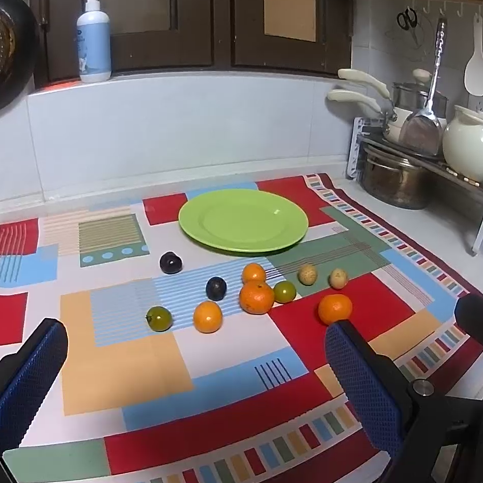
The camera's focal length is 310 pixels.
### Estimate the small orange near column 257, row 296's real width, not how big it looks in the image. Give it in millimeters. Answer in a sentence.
The small orange near column 257, row 296 is approximately 40 millimeters in width.

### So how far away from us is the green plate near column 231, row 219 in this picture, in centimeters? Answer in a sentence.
The green plate near column 231, row 219 lies at roughly 54.5 centimeters from the camera.

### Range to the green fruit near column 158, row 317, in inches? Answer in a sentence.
From the viewpoint of this photo, the green fruit near column 158, row 317 is 12.7 inches away.

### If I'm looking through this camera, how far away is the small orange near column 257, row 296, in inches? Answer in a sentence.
Relative to the camera, the small orange near column 257, row 296 sits at a depth of 13.4 inches.

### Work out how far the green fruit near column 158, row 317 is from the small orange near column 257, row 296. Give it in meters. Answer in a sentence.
Between the green fruit near column 158, row 317 and the small orange near column 257, row 296, the distance is 0.111 meters.

